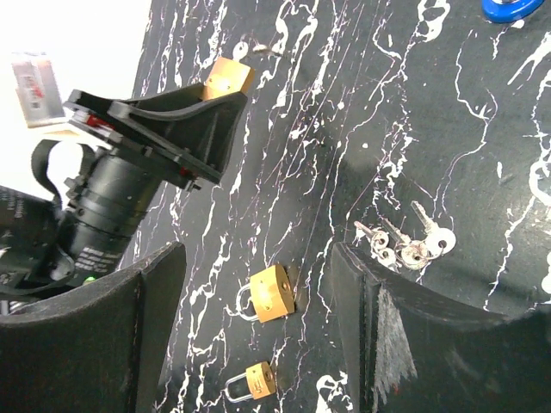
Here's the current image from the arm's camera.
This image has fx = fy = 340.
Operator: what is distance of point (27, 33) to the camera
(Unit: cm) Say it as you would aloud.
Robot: Fifty-five centimetres.
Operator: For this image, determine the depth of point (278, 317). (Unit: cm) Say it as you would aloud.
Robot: Thirty-two centimetres.
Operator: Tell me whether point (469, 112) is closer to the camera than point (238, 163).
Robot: Yep.
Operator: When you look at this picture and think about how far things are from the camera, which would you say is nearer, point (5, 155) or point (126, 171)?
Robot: Point (126, 171).
